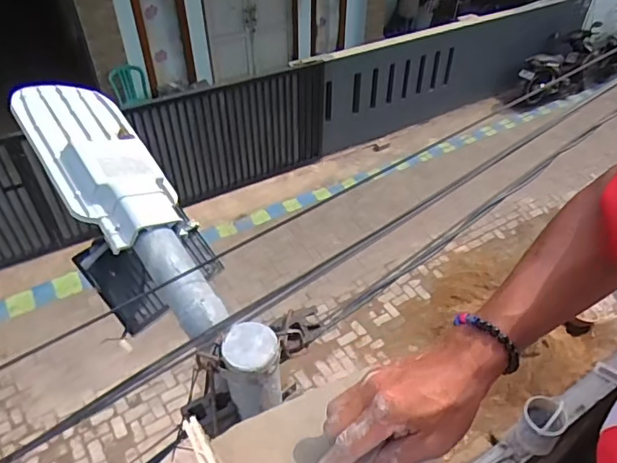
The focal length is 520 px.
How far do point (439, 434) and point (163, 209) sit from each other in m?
0.520

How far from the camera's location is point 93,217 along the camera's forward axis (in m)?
0.732

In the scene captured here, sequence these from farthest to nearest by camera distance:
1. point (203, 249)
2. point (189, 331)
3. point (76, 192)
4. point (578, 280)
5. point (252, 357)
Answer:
point (203, 249), point (76, 192), point (189, 331), point (252, 357), point (578, 280)

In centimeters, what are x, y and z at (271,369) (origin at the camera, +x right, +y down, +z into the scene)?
(-3.9, 15.0, 57.3)

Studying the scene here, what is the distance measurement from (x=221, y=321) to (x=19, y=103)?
1.467 ft

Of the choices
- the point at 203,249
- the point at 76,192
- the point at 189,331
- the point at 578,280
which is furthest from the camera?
the point at 203,249

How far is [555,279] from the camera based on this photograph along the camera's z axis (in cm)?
39.3

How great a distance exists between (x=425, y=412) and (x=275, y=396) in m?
0.286

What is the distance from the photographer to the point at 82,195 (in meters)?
0.738

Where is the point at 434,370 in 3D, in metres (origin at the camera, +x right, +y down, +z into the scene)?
(0.093, 0.102, 0.374)

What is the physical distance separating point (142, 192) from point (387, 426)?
52.1 cm

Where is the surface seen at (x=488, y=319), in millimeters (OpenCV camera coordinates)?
(141, 69, 394)

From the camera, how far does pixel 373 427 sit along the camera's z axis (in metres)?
0.359

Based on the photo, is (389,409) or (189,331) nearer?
(389,409)

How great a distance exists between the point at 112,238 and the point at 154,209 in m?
0.064

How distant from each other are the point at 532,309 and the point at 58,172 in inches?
25.22

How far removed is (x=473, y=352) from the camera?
384mm

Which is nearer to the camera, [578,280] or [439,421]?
[439,421]

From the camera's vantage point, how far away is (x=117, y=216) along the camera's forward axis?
2.368ft

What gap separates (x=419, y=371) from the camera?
0.377 m

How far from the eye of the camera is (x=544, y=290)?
15.46 inches

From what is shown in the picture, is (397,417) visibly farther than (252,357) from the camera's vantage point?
No

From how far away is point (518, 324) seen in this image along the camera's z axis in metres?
0.393
